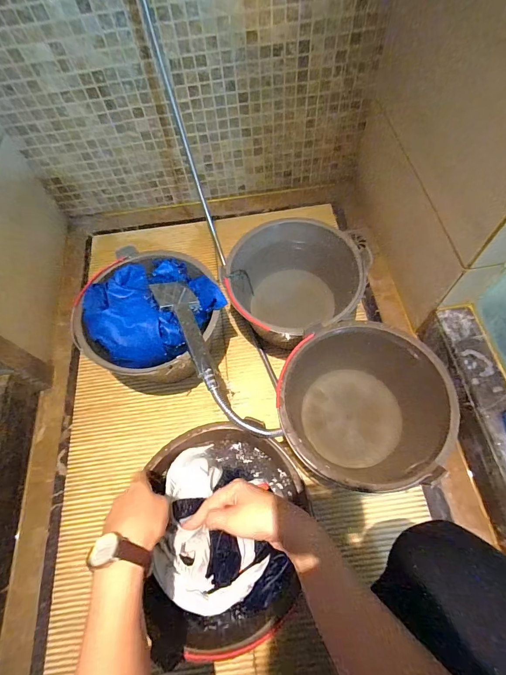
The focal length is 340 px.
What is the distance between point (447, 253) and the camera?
632mm

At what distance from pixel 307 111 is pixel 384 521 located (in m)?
0.944

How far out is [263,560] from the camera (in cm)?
46.9

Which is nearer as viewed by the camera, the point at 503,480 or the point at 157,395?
the point at 503,480

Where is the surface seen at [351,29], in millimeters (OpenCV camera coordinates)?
(205, -640, 699)

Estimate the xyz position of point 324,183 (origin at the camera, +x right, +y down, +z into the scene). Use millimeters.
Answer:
(227, -490, 1072)

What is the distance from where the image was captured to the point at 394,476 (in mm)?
610

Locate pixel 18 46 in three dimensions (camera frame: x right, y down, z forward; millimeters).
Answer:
(-456, -565, 654)

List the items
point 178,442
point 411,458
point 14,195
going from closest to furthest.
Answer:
point 178,442, point 411,458, point 14,195

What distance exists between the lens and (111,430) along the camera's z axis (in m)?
0.739

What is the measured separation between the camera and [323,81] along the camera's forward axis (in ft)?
2.600

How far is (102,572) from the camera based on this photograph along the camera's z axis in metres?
0.315

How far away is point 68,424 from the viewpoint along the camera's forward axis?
0.763m

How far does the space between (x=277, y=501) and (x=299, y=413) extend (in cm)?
31.2

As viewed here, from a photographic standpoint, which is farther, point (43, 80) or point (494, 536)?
point (43, 80)

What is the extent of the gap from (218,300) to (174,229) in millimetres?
456

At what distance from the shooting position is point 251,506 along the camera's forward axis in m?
0.367

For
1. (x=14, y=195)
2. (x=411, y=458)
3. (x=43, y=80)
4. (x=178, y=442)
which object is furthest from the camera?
(x=14, y=195)

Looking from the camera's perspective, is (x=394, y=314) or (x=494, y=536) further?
(x=394, y=314)

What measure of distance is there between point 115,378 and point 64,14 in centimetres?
70.6

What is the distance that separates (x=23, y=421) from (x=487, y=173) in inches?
38.43

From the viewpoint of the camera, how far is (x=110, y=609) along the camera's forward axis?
0.300 metres

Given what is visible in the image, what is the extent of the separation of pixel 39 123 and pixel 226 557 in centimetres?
97.4
